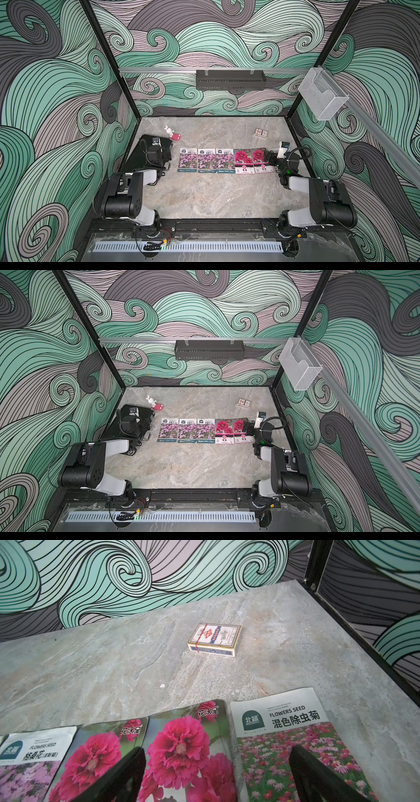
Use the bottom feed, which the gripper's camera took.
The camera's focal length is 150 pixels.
With a tolerance of 50 mm, is the gripper pointed at the red-pink mix packet at (271, 754)?

no

Straight-line distance, gripper fingertips to the small patterned box at (215, 639)?

196 mm

Estimate how much forward motion is left before the fingertips draw level with the red-pink mix packet at (271, 754).

43 mm

